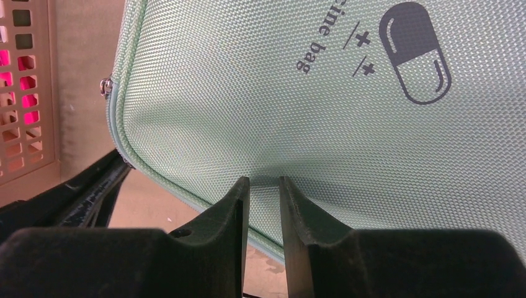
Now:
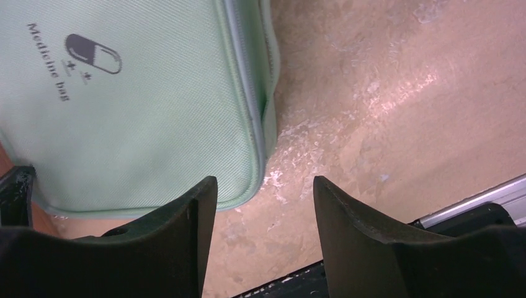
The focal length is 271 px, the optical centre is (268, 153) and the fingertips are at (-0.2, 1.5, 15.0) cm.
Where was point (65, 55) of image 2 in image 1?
[371, 20]
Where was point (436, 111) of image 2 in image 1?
out of view
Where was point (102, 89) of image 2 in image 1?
[366, 101]
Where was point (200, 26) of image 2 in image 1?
out of view
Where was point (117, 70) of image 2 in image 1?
[422, 101]
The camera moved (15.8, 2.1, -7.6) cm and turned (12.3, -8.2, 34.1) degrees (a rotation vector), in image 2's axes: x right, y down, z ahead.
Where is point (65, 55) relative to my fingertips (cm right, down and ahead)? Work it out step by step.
Match in image 1: (371, 20)
Lens distortion: small
With the camera's turn undone = (371, 20) rotated by (-12.3, 8.2, -34.1) degrees = (330, 37)
Disparity in x = 330 - 65 = 265 px
Pixels from centre = 330 - 268 = 62 px
Depth = (focal length * move right - pixels from centre * move ahead) / disparity = (271 * 15.8 - 62 * (-7.6)) / 265 = (4281.8 - (-471.2)) / 265 = 4753 / 265 = 17.9 cm
Right of the camera ≈ -13.6 cm
Down from the camera ≈ -6.6 cm
From the fingertips = (right, down, depth) - fingertips = (-13.6, -6.6, 17.9) - (-0.2, 1.5, 15.0) = (-13.4, -8.1, 2.9) cm
Between the fingers? no
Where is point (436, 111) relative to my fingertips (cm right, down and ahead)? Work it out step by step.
Match in image 1: out of view, so can't triangulate
Depth ≈ 23.2 cm
Right of the camera ≈ 14.6 cm
Down from the camera ≈ -3.7 cm
From the fingertips = (right, down, depth) - fingertips = (14.6, -3.7, 23.2) - (-0.2, 1.5, 15.0) = (14.8, -5.2, 8.2) cm
Between the fingers? no
